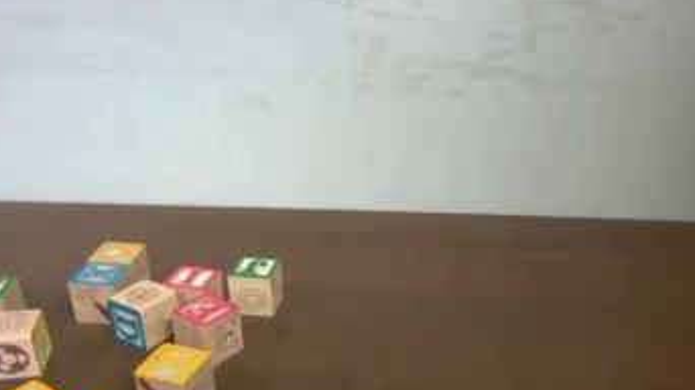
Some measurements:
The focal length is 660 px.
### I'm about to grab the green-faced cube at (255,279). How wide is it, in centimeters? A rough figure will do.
4 centimeters

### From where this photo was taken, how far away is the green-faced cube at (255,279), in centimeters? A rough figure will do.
44 centimeters

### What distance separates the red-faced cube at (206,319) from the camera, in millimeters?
395 millimeters

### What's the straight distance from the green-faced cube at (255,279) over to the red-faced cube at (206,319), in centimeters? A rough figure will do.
6 centimeters

